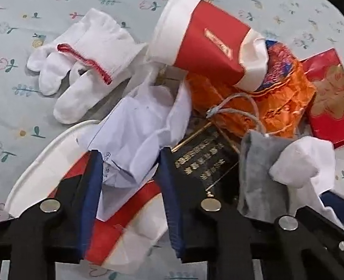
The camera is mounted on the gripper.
Question: Let me check the distance from point x=249, y=50 to the crushed red-and-white paper cup at x=124, y=219.
Answer: Approx. 14.4 centimetres.

Question: Compare the crushed red-and-white paper cup at x=124, y=219 with point x=337, y=155: which one is closer to the camera?
Answer: The crushed red-and-white paper cup at x=124, y=219.

Question: Point x=286, y=26 is how far from the camera?
Answer: Approx. 29.2 centimetres.

Question: the camera and point x=324, y=86 less than 40 centimetres apart? (Y/N)
Answer: Y.

